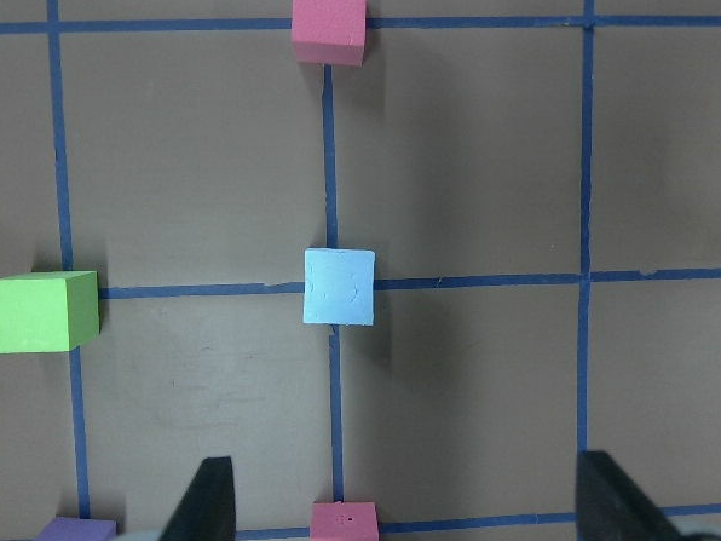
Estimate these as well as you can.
Q1. Estimate, in the real 3D scene, the distance from the point at <138, 389> to the point at <115, 527>. (Unit: mm) No need to be exact.
A1. 133

Q2. How far is the point at <322, 222> away from the point at <492, 436>? (Unit: mm) No need to be exact.
A2. 264

Q3. Looking at this photo, what's the depth of the point at <138, 389>? (Unit: mm) No need to be exact.
A3. 522

Q4. In this picture, how far from the camera is the point at <327, 85>? (Unit: mm) No need to be exact.
A4. 508

Q5. From the camera, how far is the point at <195, 12>? (Unit: mm) No need to be exact.
A5. 495

